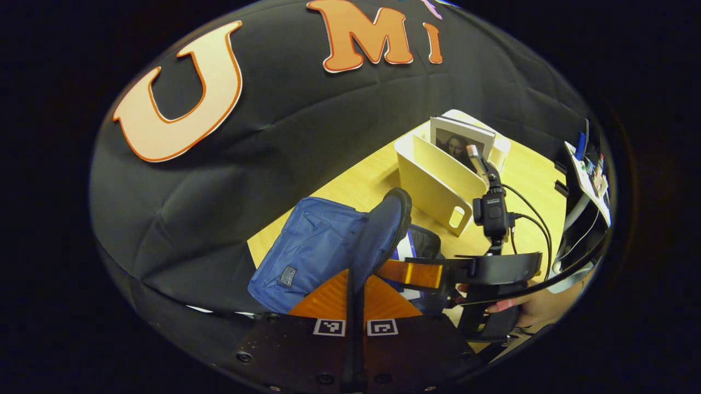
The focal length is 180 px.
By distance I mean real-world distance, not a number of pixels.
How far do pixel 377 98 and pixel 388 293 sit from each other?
563 mm

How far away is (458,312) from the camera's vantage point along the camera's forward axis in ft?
0.863

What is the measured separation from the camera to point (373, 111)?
495 millimetres

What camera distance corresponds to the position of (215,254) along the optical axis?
393 millimetres

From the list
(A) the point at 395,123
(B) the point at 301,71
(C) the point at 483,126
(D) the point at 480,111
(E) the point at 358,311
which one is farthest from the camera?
(D) the point at 480,111

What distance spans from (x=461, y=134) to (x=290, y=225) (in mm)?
488

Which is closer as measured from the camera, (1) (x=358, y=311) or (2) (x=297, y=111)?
(1) (x=358, y=311)

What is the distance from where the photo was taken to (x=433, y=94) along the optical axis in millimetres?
607

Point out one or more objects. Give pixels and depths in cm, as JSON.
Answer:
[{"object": "blue schoolbag", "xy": [312, 247], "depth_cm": 36.3}]

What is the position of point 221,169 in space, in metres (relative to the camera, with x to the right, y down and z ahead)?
(-0.277, -0.073, 0.298)

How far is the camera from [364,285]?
11.4 cm

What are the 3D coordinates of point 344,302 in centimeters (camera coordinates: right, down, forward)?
(-0.3, 7.3, 9.1)

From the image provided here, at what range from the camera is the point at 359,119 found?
48.1cm

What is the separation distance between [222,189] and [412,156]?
0.504 m

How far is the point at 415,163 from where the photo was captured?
0.365 m

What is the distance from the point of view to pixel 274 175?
423 mm

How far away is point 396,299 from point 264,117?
385mm

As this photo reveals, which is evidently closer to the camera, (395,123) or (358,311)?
(358,311)
